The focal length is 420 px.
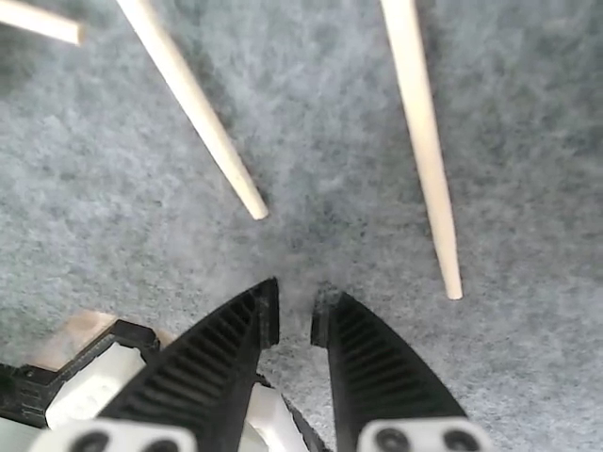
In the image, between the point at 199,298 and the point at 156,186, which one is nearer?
the point at 156,186

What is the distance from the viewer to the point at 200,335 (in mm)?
100

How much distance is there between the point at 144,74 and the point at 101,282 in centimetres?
8.0

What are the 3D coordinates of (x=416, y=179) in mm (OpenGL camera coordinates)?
(27, 12, -107)

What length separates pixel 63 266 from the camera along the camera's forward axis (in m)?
0.146

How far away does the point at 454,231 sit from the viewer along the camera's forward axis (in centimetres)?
11.4

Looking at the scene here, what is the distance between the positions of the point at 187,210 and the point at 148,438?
2.70 inches

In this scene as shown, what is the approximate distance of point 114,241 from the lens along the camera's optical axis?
5.36 inches

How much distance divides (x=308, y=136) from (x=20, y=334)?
15.3 cm

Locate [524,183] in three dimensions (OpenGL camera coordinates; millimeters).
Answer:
(52, 11, -104)

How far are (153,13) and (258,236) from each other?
6.3cm

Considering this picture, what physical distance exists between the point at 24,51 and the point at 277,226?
7.6 centimetres

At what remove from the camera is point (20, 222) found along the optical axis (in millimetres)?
137

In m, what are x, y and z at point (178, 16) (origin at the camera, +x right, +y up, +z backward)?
(-0.029, 0.046, -0.093)

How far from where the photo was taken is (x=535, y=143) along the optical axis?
0.098m

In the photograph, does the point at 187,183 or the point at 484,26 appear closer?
the point at 484,26

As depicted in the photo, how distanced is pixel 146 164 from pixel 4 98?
4.0 cm

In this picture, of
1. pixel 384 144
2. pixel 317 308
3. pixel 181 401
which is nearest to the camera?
pixel 181 401

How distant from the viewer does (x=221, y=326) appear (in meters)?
0.106

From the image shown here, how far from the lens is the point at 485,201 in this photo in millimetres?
108

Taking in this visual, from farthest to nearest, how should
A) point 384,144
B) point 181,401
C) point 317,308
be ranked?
point 317,308, point 384,144, point 181,401

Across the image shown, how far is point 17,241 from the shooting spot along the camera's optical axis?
0.143 m

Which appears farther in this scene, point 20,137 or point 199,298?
point 199,298
